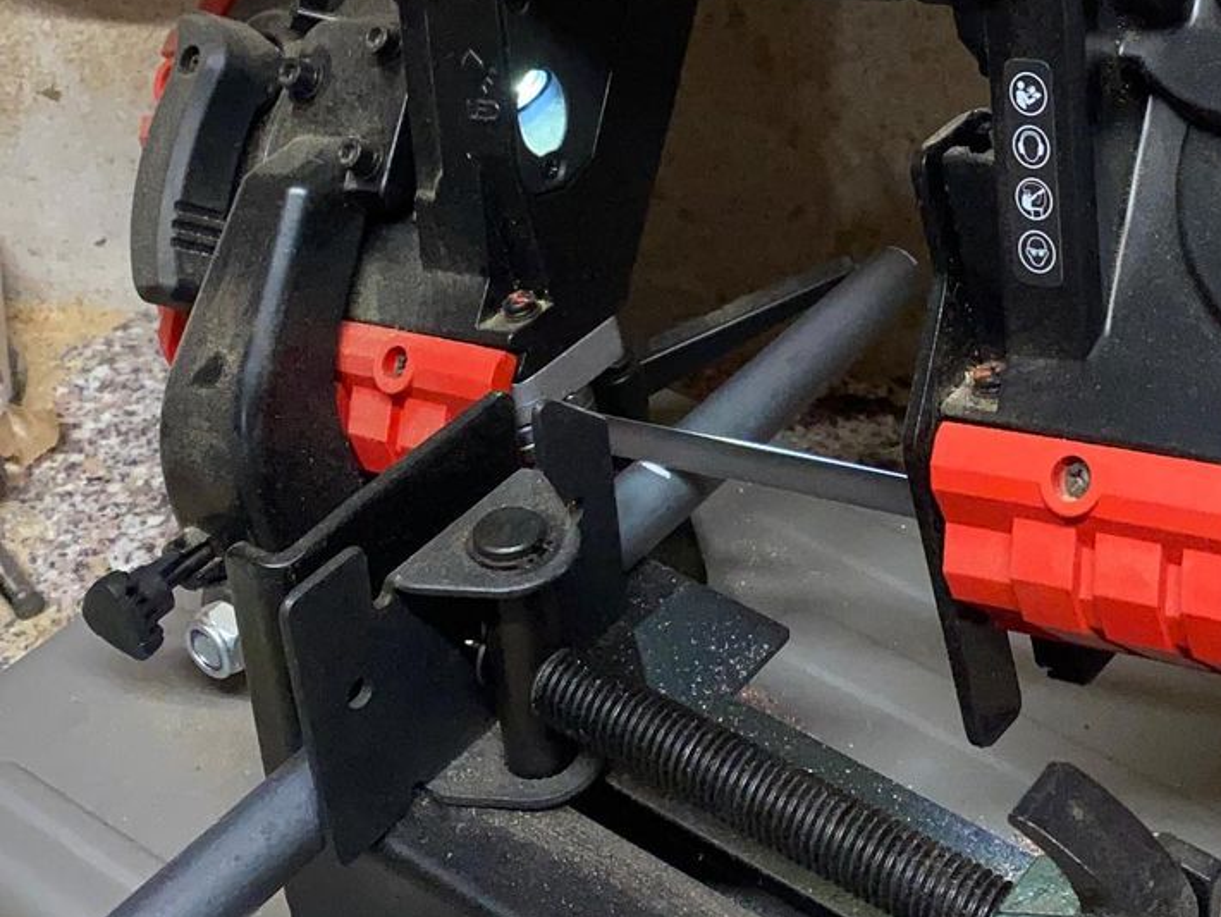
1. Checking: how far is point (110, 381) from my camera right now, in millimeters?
760 millimeters
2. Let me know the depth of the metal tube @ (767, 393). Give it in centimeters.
57.1 centimeters
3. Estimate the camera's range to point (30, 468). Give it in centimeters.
71.7 centimeters
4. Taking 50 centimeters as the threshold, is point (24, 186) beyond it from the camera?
Yes
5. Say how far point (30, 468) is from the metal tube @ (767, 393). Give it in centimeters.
26.6 centimeters
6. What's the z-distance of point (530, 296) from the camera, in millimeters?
552 millimeters
